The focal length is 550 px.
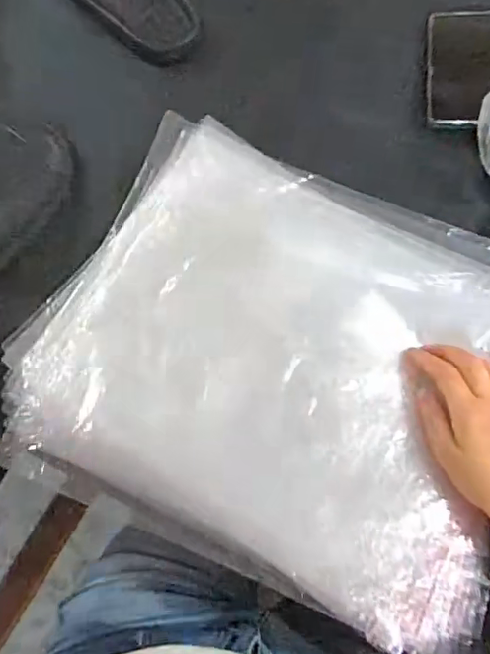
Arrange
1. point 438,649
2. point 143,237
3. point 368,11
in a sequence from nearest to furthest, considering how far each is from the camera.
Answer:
point 438,649, point 143,237, point 368,11

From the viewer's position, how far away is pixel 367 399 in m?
0.466

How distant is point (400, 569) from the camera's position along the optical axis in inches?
16.12

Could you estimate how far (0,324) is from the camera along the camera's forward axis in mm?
508

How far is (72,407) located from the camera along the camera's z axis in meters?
0.450

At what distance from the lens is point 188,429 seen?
46.4 cm

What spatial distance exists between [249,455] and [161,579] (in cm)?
21.2

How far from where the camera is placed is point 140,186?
522 millimetres

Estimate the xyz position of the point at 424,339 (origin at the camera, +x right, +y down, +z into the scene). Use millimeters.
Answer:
(160, 11, 487)

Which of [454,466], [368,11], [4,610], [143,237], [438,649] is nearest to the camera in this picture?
[438,649]

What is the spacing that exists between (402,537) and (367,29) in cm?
55.5

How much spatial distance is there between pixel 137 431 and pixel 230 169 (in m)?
0.254

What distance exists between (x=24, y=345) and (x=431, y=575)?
1.221ft

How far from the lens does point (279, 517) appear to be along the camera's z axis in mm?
433

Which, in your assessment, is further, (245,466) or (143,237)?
(143,237)

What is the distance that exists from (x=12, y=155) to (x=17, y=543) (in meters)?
0.959

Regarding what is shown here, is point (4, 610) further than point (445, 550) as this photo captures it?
Yes

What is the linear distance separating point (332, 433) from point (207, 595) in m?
0.243

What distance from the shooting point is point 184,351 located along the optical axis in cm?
48.1

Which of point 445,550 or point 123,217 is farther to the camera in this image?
point 123,217

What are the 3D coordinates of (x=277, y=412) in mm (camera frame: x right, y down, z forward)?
(27, 72, 462)

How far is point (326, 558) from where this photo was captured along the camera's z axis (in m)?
0.412

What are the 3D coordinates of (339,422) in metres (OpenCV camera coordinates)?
(0.079, 0.080, 0.457)
